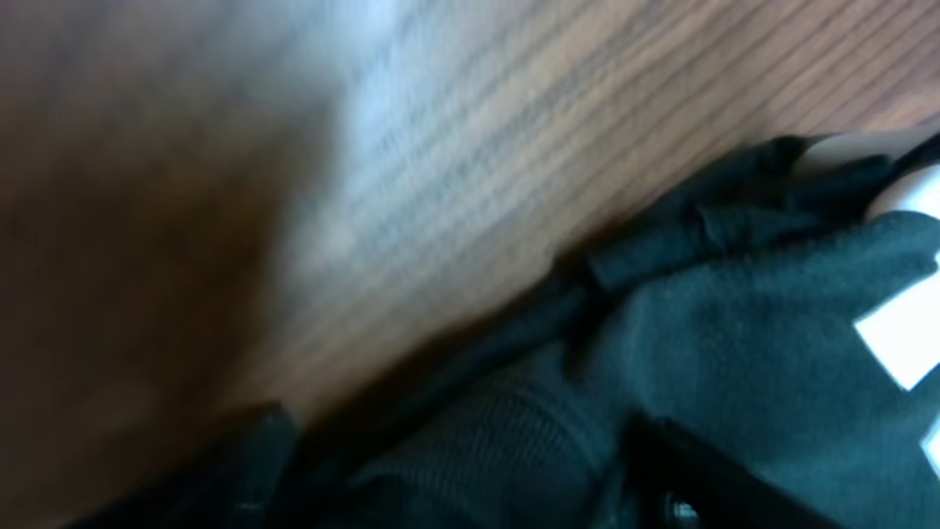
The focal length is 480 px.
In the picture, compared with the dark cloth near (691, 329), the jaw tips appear lower.
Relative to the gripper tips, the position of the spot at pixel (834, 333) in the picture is higher.
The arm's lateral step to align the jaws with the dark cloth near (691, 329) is 4.4 centimetres to the right.
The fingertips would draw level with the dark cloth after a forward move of 0.7 centimetres.
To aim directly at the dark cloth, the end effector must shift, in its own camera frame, up.
